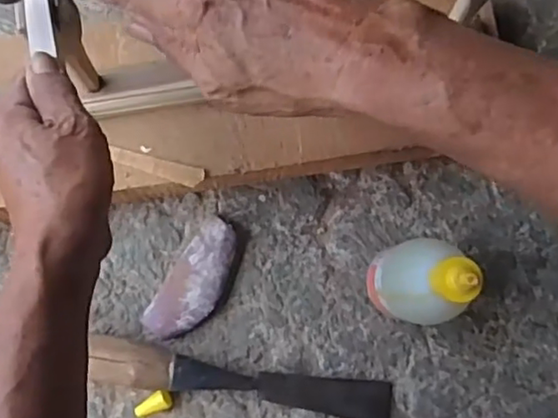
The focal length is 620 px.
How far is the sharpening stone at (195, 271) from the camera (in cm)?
56.0
